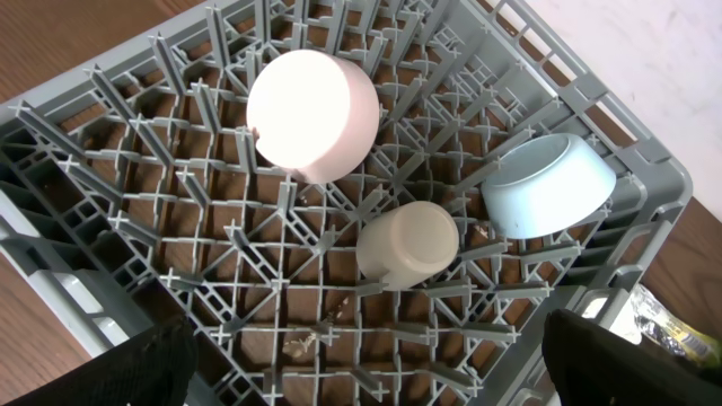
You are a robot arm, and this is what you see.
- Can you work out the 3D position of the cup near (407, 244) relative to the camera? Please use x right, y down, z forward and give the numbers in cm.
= (3.3, 3.0, 27.4)
